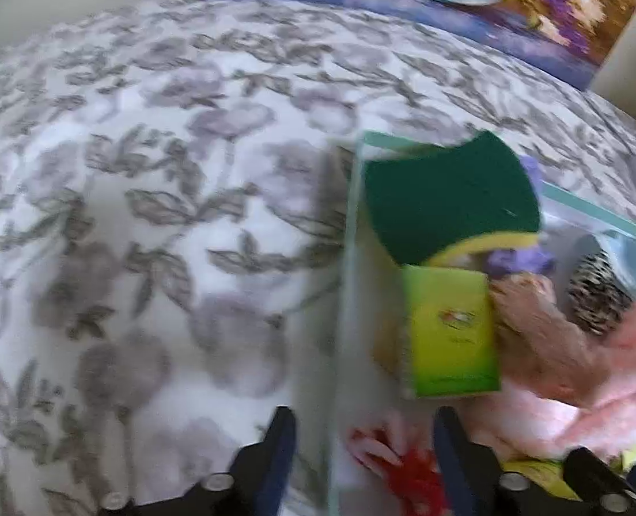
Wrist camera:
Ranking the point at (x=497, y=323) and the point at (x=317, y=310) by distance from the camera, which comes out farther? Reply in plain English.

The point at (x=317, y=310), it's more distant.

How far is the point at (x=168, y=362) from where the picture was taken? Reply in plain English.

Around 6.9 inches.

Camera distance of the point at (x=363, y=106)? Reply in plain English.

Depth: 11.3 inches.

